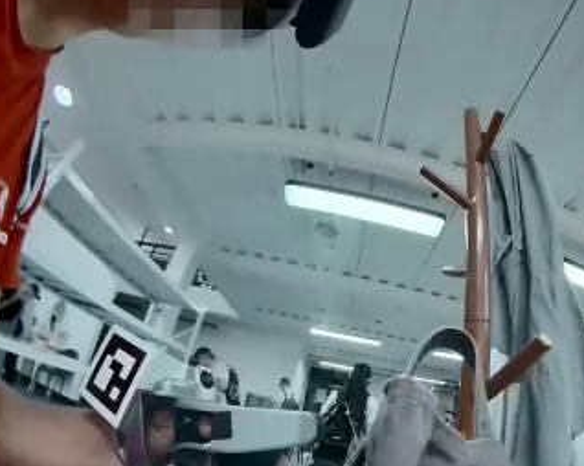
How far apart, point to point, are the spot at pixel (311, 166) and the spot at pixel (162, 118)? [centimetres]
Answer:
84.7 cm.
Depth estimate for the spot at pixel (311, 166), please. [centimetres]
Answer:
150.1 cm.
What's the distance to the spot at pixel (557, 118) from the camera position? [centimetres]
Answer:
83.0 cm.
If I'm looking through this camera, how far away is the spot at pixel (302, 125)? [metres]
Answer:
1.362 m.
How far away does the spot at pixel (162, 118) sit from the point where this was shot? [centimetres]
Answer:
157.2 cm.
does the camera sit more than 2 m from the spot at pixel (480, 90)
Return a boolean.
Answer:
False
